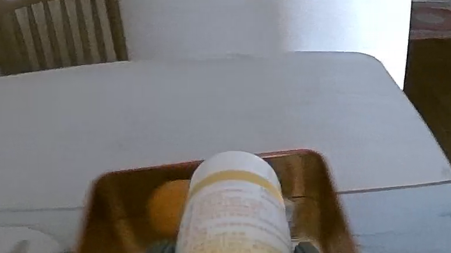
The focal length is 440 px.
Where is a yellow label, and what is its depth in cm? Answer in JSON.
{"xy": [229, 235], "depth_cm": 12.4}
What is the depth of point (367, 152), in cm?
42.0
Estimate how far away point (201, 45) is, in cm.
129.5
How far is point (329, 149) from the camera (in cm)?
42.9
